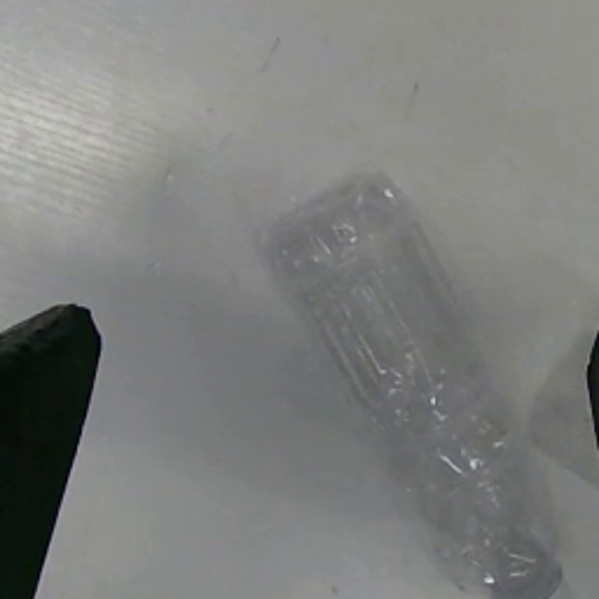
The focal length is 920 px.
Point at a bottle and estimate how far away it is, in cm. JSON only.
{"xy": [354, 260], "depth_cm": 39.8}
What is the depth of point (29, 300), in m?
0.368
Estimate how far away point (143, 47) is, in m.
0.375
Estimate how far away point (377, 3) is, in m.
0.397
